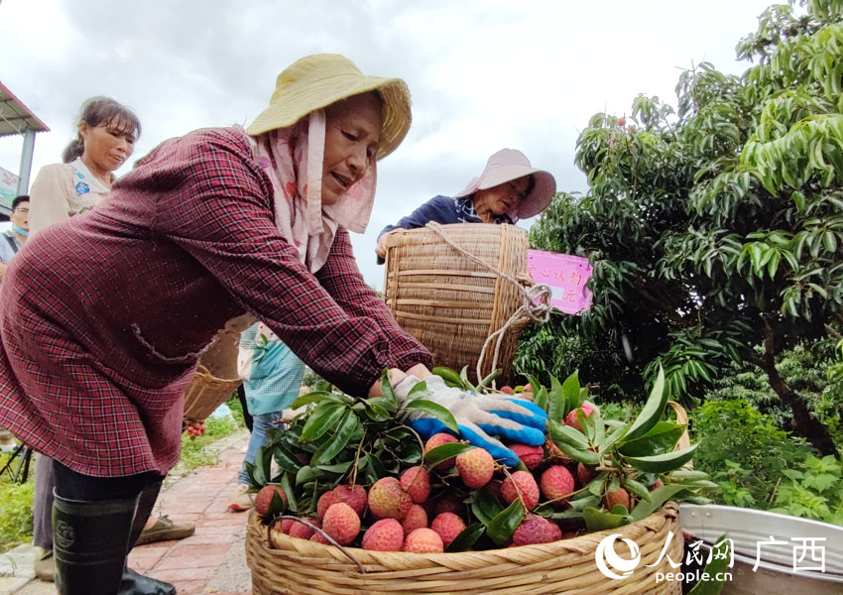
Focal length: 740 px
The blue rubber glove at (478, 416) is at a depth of four feet.
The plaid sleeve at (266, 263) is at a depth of four feet.
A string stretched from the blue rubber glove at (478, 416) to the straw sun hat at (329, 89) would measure two feet.
